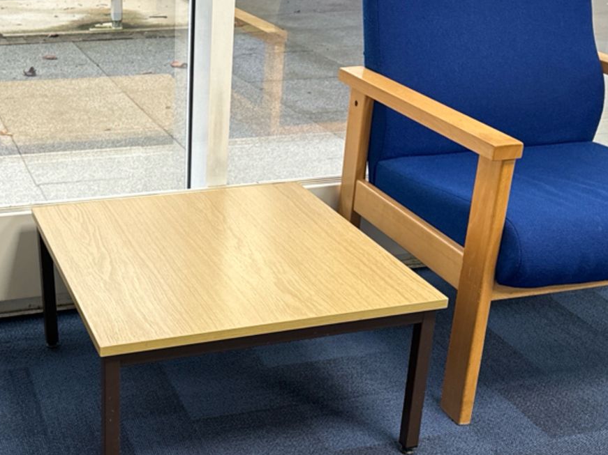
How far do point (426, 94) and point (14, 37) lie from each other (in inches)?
39.3

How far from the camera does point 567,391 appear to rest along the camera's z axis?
2.14 m

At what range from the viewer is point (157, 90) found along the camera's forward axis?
239cm

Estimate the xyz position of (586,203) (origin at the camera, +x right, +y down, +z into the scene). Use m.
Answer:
(0.55, -0.05, 1.94)

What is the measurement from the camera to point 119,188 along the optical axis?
237 cm

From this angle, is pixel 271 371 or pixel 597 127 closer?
pixel 271 371

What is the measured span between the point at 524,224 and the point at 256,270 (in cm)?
51

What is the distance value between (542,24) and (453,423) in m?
1.02

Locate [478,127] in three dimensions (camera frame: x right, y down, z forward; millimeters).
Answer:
(335, -194, 1879)

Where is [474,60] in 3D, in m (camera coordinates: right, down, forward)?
(0.39, -0.39, 2.27)

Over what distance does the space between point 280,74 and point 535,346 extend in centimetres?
95

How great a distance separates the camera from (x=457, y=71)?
2250mm

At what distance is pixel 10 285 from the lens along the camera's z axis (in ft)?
7.10

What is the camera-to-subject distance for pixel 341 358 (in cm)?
219

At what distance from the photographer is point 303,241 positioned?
6.35 feet

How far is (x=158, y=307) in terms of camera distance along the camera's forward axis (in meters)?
1.59

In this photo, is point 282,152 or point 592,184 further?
point 282,152

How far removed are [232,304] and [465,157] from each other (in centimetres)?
84

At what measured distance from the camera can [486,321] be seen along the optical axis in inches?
80.1

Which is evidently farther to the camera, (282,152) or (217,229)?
(282,152)

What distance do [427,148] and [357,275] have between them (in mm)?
569
